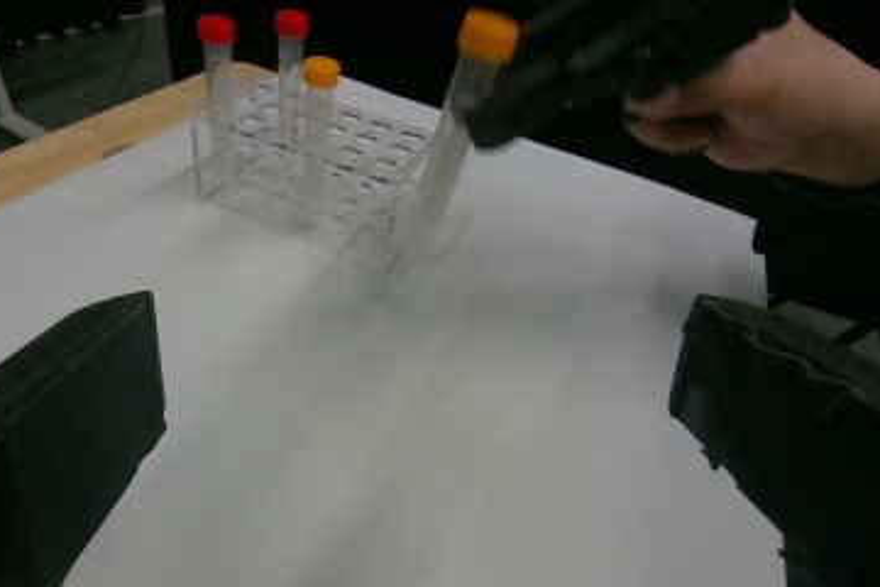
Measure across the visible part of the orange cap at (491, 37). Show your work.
Actual size ≈ 2.0 cm
Edge pixels: (464, 28), (515, 45)
Apparent size = √((515 − 464)² + (45 − 28)²) = 54 px
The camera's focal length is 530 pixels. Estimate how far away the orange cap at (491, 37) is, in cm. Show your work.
Distance = focal length × actual size ÷ apparent size = 530 × 2.0 ÷ 54 = 19.6 cm
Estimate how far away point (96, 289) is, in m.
0.32
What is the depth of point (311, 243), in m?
0.38
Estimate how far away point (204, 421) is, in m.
0.27
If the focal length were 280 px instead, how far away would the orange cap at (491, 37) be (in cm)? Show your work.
Distance = focal length × actual size ÷ apparent size = 280 × 2.0 ÷ 54 = 10.4 cm
